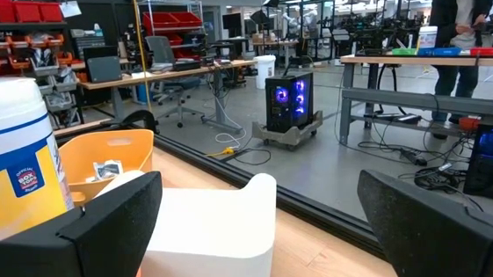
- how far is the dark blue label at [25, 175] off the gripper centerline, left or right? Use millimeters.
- Probably 132 mm left.
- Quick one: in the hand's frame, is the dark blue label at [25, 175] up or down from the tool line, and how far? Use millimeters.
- It's 27 mm down.
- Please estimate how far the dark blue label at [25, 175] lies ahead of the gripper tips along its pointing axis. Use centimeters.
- Close to 5.1 cm.
